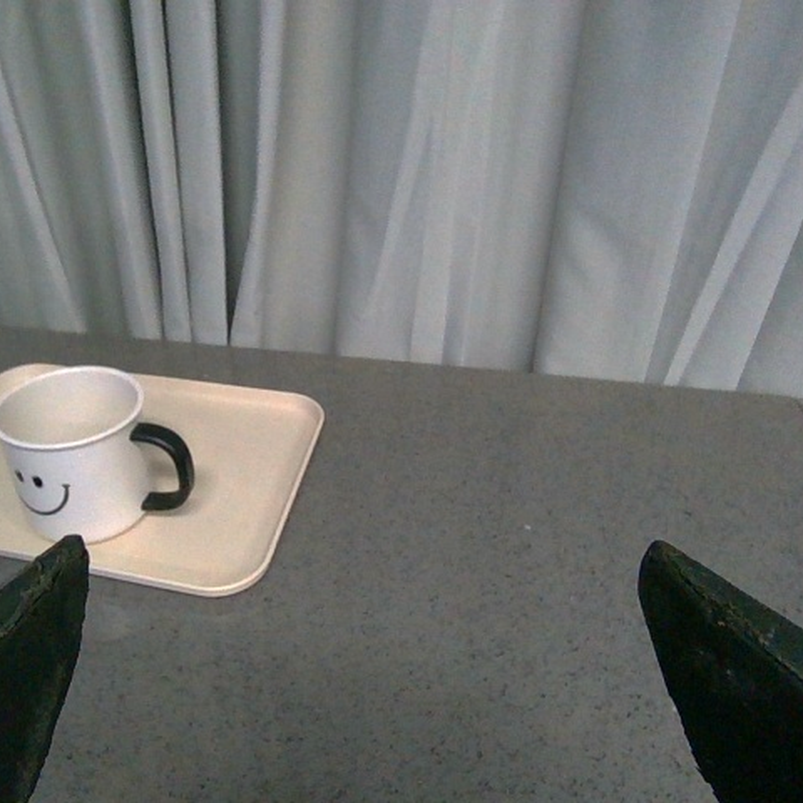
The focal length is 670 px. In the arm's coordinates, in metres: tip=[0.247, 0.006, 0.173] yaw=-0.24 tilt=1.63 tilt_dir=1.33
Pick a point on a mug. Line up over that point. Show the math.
Mug: pixel (62, 472)
Going straight down, the gripper lands: below the picture
Offset right in the picture ≈ -0.160 m
Offset up in the picture ≈ 0.262 m
Picture right, in the arm's axes = (cos(yaw), sin(yaw)) = (cos(-0.24), sin(-0.24)) = (0.971, -0.238)
Picture up, in the arm's axes = (-sin(yaw), cos(yaw)) = (0.238, 0.971)
Move = offset right × picture right + offset up × picture up = -0.160 × (0.971, -0.238) + 0.262 × (0.238, 0.971) = (-0.093, 0.292) m
Target = tip + move = (0.247, 0.006) + (-0.093, 0.292) = (0.154, 0.298) m
Distance to move = √((-0.093)² + 0.292²) = 0.306 m
Lined up before moving (within 0.02 m)? 0.306 ≥ 0.02, so no
